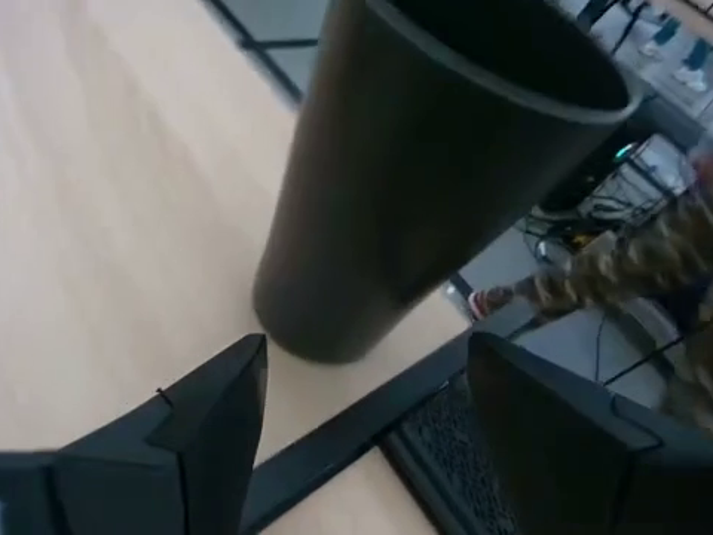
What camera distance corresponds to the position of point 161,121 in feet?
0.772

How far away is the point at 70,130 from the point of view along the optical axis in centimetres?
21.0

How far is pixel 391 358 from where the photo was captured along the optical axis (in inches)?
8.03

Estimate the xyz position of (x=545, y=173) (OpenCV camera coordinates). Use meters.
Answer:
(0.043, -0.022, 0.113)

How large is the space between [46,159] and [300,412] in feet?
0.497

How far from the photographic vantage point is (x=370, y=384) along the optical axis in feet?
0.634

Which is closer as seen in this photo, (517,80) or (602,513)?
(602,513)

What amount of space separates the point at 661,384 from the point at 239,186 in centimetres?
193.0

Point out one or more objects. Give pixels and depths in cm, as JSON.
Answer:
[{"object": "tumbler", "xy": [421, 177], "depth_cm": 11.2}]

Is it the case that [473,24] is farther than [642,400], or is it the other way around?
[642,400]

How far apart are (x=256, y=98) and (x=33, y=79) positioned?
0.113 m

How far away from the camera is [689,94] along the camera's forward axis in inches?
122.30

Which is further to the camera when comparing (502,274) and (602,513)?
(502,274)

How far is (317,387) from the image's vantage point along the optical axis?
0.183 meters

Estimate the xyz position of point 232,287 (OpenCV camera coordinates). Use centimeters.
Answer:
(-5.1, 0.8, 19.4)

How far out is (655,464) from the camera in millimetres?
57

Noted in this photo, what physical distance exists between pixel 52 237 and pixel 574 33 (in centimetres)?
18.9

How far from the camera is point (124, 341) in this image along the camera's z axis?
16.3 centimetres
